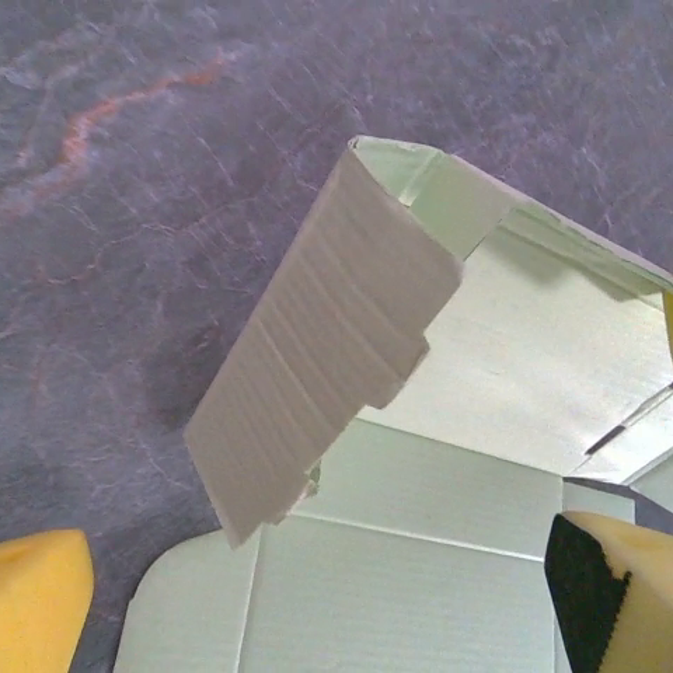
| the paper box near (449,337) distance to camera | 188 millimetres |
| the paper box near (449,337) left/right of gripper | right |
